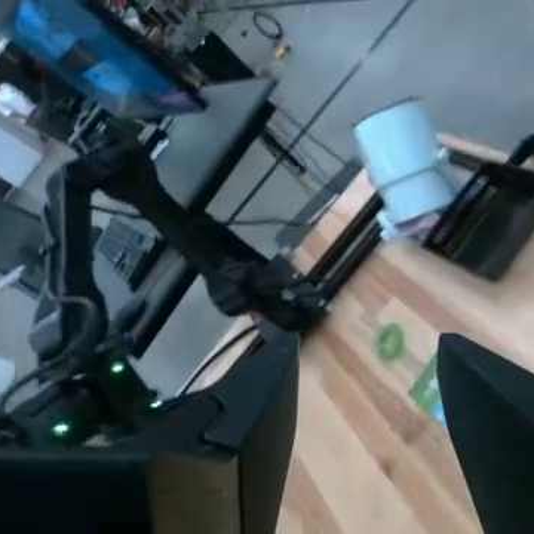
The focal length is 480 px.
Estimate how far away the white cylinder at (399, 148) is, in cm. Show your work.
Real size ≈ 14.8 cm
Edges: (386, 109), (423, 214)
Apparent size = √((423 − 386)² + (214 − 109)²) = 111 px
Depth = focal length × real size / apparent size = 480 × 14.8 / 111 = 64.0 cm
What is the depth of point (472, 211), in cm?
67.5
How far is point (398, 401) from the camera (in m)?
0.628
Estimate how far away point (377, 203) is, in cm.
83.8
